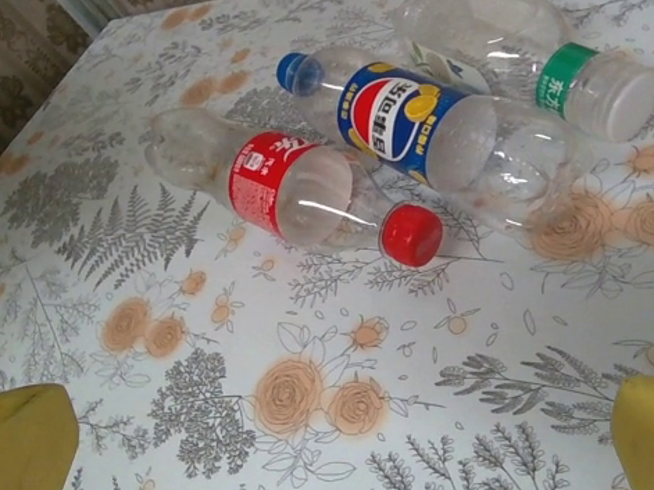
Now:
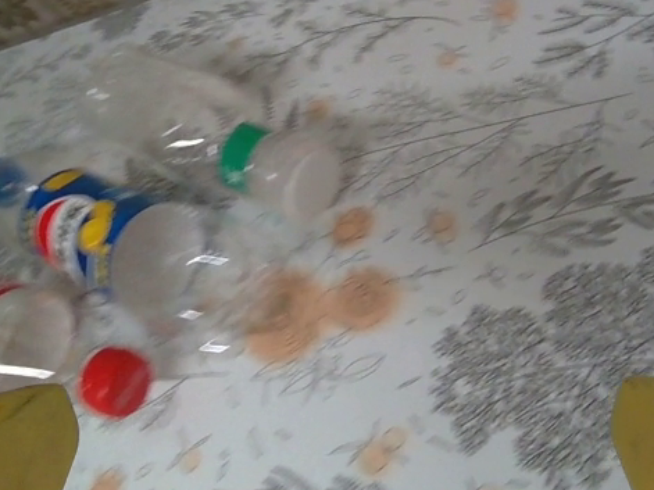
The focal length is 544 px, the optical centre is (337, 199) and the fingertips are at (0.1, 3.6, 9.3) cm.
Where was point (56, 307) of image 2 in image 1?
[360, 168]
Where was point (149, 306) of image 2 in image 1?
[455, 181]
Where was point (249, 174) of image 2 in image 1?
[572, 88]
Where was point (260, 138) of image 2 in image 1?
[587, 57]
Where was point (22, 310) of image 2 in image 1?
[332, 163]
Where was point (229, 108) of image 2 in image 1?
[551, 34]
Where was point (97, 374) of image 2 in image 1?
[403, 222]
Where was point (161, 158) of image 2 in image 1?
[480, 65]
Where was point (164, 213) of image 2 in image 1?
[489, 102]
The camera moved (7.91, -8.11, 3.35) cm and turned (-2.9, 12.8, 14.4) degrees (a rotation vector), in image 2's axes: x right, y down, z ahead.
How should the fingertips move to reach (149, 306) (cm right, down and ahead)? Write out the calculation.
Match in image 1: (455, 181)
Lens distortion: small
Without the rotation = (455, 181) rotated by (2.9, -12.8, -14.4) degrees = (322, 141)
Parallax in x = 322 - 149 = 173 px
Pixels from centre = 322 - 337 = -15 px
Depth = (focal length × move right - pixels from centre × move ahead) / parallax = (544 × 7.91 - (-15) × 3.35) / 173 = (4303.04 - (-50.25)) / 173 = 4353.29 / 173 = 25.2 cm
Right of the camera = (x - centre x) × depth / focal length = (149 - 337) × 25.2 / 544 = -8.7 cm
Down from the camera = (y - centre y) × depth / focal length = (306 - 199) × 25.2 / 544 = 5.0 cm
From the fingertips = (right, down, depth) - fingertips = (-8.7, 5.0, 25.2) - (0.1, 3.6, 9.3) = (-8.8, 1.4, 15.9) cm
Between the fingers? no
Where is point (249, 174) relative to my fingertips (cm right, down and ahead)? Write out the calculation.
Match in image 1: (572, 88)
Lens distortion: small
Without the rotation = (572, 88) rotated by (2.9, -12.8, -14.4) degrees = (406, 29)
Parallax in x = 406 - 249 = 157 px
Pixels from centre = 406 - 337 = 69 px
Depth = (focal length × move right - pixels from centre × move ahead) / parallax = (544 × 7.91 - 69 × 3.35) / 157 = (4303.04 - 231.15) / 157 = 4071.89 / 157 = 25.9 cm
Right of the camera = (x - centre x) × depth / focal length = (249 - 337) × 25.9 / 544 = -4.2 cm
Down from the camera = (y - centre y) × depth / focal length = (174 - 199) × 25.9 / 544 = -1.2 cm
From the fingertips = (right, down, depth) - fingertips = (-4.2, -1.2, 25.9) - (0.1, 3.6, 9.3) = (-4.3, -4.8, 16.6) cm
Between the fingers? no
